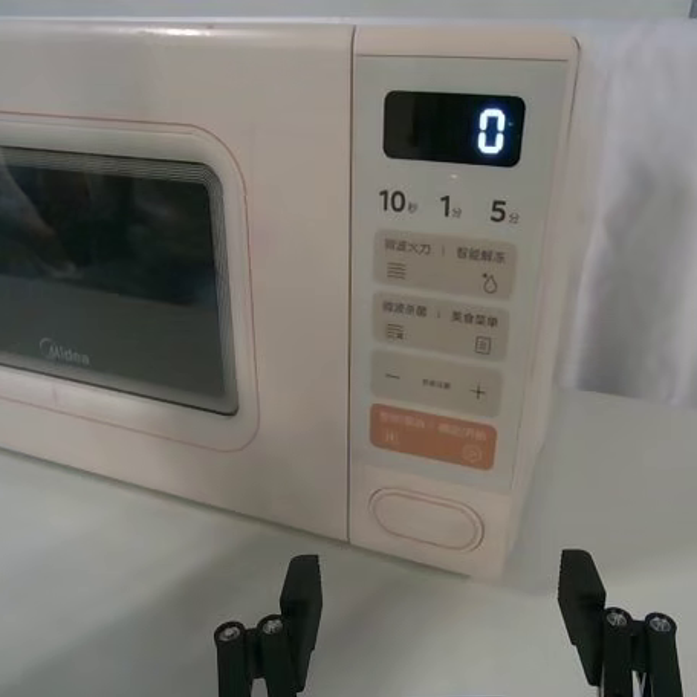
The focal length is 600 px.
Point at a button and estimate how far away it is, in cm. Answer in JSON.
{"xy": [428, 515], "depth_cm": 28.9}
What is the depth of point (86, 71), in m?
0.256
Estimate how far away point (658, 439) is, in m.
0.457
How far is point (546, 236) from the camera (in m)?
0.225
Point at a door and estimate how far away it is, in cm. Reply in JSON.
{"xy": [283, 231], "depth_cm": 25.8}
